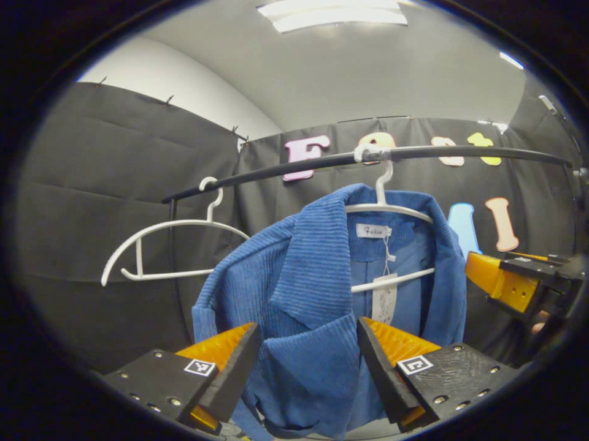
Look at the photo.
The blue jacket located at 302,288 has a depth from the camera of 5.6 inches.
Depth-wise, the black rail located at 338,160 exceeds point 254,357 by 5.5 inches.
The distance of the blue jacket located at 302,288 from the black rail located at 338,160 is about 7.6 inches.
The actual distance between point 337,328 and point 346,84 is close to 104.5 inches.
